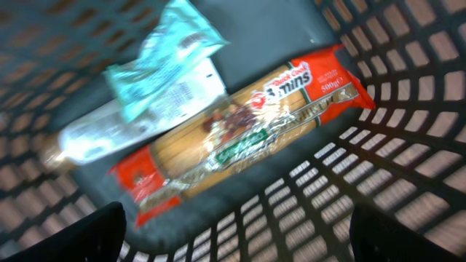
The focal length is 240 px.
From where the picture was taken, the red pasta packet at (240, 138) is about 261 mm away.
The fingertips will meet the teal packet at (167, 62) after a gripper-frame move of 67 mm to the left, 29 mm up and 179 mm forward.
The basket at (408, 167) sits 174 mm from the camera.
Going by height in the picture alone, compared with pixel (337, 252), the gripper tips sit higher.
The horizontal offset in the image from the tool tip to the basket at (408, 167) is 130 mm to the right.
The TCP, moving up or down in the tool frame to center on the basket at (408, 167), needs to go 28 mm down.
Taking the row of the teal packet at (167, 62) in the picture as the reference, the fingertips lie below it.
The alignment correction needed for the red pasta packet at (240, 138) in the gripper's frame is 8 mm to the right and 50 mm down.
